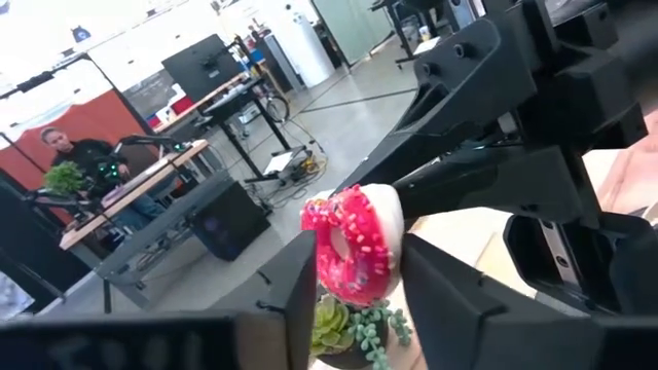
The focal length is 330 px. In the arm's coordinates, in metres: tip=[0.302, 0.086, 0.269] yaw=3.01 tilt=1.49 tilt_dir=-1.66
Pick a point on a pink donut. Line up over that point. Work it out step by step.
Pink donut: pixel (351, 245)
Spot straight below the gripper: (362, 246)
Offset right in the picture ≈ -0.003 m
Offset up in the picture ≈ -0.003 m
Picture right, in the arm's axes = (cos(yaw), sin(yaw)) = (cos(3.01), sin(3.01)) = (-0.991, 0.131)
Picture up, in the arm's axes = (-sin(yaw), cos(yaw)) = (-0.131, -0.991)
Move = offset right · picture right + offset up · picture up = -0.003 · (-0.991, 0.131) + (-0.003) · (-0.131, -0.991) = (0.003, 0.003) m
New position = tip + move = (0.302, 0.086) + (0.003, 0.003) = (0.305, 0.089) m
Length of the move = √(0.003² + 0.003²) = 0.004 m
Already lined up (within 0.02 m)? 0.004 < 0.02, so yes
